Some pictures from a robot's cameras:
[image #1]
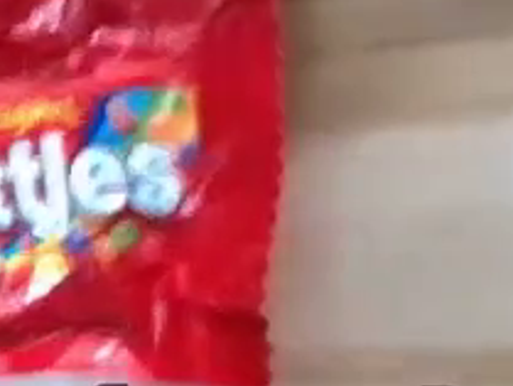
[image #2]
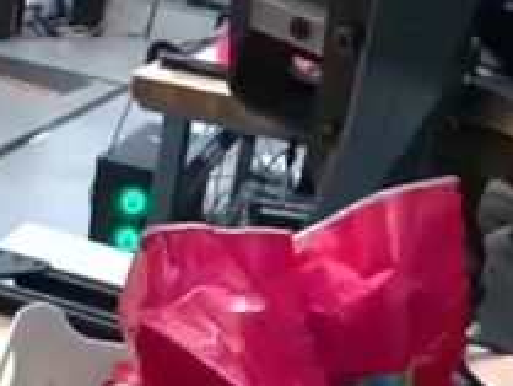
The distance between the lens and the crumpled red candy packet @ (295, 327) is 9.5 cm.
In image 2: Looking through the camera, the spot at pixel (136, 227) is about 220.8 cm away.
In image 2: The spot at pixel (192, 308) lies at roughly 9.0 cm from the camera.
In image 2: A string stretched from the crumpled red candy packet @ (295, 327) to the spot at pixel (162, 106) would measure 161.7 cm.
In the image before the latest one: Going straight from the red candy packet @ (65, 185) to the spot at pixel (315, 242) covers 4.3 cm.
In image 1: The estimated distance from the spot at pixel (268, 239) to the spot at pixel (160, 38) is 3.7 cm.
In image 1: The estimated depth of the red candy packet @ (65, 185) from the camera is 13.2 cm.
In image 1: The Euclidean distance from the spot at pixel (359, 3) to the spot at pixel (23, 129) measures 5.8 cm.
